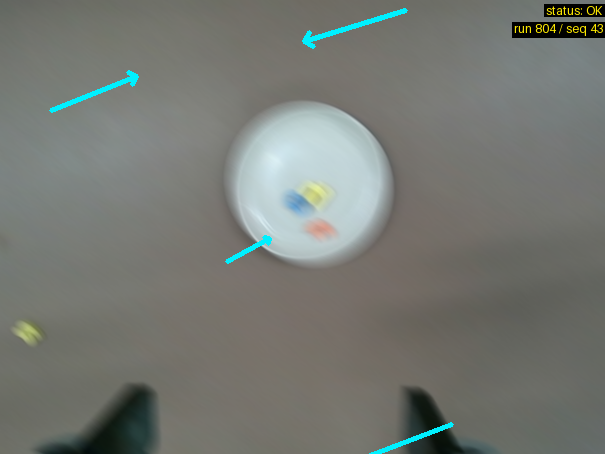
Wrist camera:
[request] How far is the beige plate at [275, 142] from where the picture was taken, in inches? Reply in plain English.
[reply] The beige plate at [275, 142] appears at a camera distance of 21.9 inches.
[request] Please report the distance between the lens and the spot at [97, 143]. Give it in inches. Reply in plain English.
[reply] The depth of the spot at [97, 143] is 22.4 inches.
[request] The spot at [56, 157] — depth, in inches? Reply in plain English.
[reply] The distance from the camera to the spot at [56, 157] comes out to 22.5 inches.
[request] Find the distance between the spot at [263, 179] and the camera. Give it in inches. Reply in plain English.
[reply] Looking through the camera, the spot at [263, 179] is about 22.2 inches away.
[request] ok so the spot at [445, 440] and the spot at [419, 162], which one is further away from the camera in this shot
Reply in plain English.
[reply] Comparing the spot at [445, 440] with the spot at [419, 162], the object at greater depth is the spot at [419, 162].
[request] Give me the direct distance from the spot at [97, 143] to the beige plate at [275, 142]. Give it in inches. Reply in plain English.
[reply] Taking depth into account, the spot at [97, 143] and the beige plate at [275, 142] are 9.2 inches apart.
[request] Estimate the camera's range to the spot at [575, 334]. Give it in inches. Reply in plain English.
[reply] The camera sees the spot at [575, 334] at a depth of 23.0 inches.
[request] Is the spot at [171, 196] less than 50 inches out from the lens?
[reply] yes
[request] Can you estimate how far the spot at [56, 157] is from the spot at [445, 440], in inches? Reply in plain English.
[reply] The spot at [56, 157] lies at a distance from the spot at [445, 440] of about 23.8 inches.
